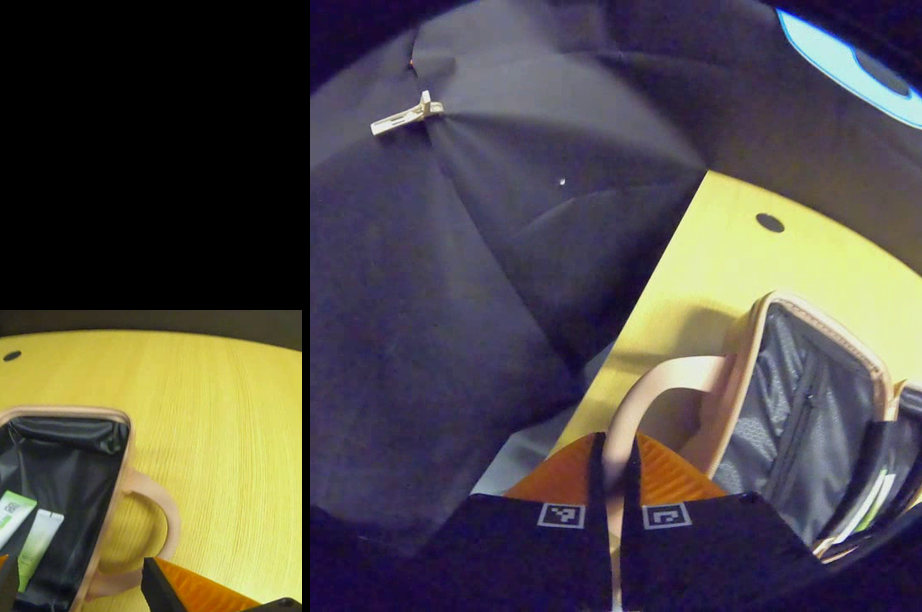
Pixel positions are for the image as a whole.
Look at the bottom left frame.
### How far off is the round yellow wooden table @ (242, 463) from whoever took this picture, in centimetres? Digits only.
39.1

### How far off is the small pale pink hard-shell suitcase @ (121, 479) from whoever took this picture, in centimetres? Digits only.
28.6

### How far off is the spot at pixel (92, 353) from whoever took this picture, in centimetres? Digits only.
55.8

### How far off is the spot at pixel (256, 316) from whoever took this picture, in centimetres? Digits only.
48.3

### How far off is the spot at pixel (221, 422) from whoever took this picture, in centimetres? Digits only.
43.5

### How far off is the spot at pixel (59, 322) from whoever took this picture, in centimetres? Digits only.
56.4

